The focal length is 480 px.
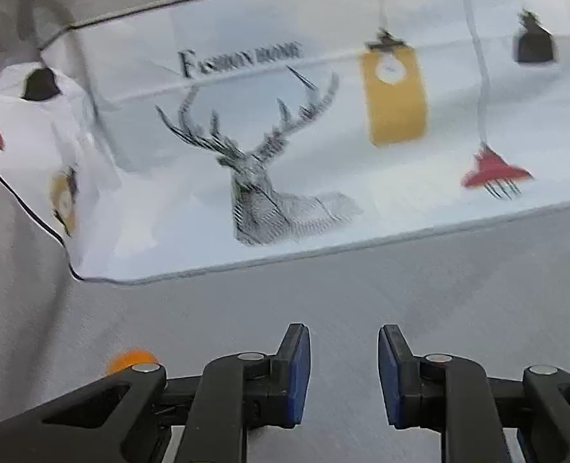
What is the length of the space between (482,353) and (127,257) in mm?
347

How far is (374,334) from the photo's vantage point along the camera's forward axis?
1.168 feet

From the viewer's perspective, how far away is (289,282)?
0.420 meters

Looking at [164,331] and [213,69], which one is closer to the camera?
[164,331]

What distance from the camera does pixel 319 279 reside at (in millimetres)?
415

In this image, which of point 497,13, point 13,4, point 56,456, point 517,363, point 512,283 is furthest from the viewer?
point 13,4

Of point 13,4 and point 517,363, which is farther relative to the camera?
point 13,4

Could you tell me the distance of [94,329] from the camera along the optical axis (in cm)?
39.9

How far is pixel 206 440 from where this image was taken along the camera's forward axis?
0.073m

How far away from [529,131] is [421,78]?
14.3cm

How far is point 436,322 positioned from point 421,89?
0.843 feet

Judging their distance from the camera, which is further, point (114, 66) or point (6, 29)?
point (6, 29)

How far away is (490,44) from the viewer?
46.4 cm

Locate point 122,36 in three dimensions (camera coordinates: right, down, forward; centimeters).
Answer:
(-18.0, -20.6, 46.8)

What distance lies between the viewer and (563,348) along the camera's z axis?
305 mm

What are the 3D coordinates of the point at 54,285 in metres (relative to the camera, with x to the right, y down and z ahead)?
(-0.203, 0.047, 0.385)

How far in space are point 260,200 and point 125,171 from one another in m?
0.169

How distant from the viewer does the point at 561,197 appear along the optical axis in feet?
1.439

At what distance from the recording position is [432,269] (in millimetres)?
399

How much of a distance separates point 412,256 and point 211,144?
25.1 cm

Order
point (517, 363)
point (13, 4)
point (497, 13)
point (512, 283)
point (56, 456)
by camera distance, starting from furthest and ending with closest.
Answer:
point (13, 4) > point (497, 13) > point (512, 283) > point (517, 363) > point (56, 456)

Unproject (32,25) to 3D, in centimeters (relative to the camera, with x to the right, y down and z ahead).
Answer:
(-32.2, -24.9, 50.0)

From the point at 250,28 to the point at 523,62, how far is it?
0.303 meters
